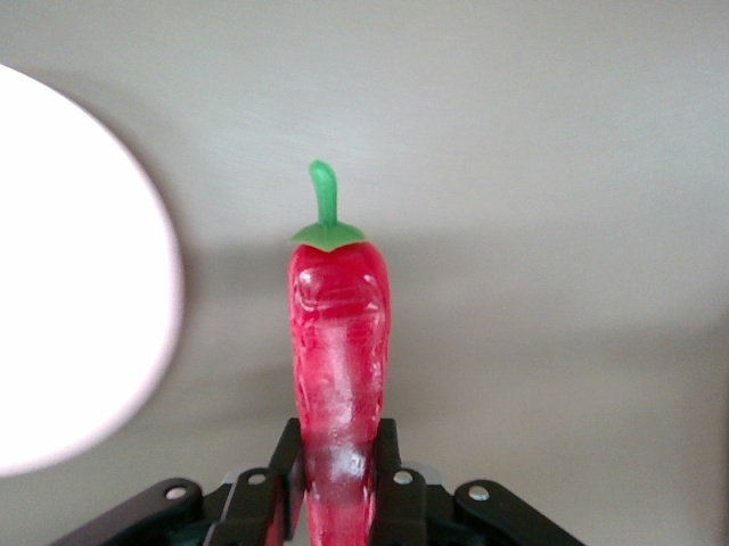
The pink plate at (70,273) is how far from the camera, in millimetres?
220
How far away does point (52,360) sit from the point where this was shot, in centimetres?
22.5
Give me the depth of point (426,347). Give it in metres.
0.258
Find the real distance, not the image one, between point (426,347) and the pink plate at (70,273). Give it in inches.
7.6
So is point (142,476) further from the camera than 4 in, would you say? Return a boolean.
True
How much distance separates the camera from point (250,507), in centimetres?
10.1
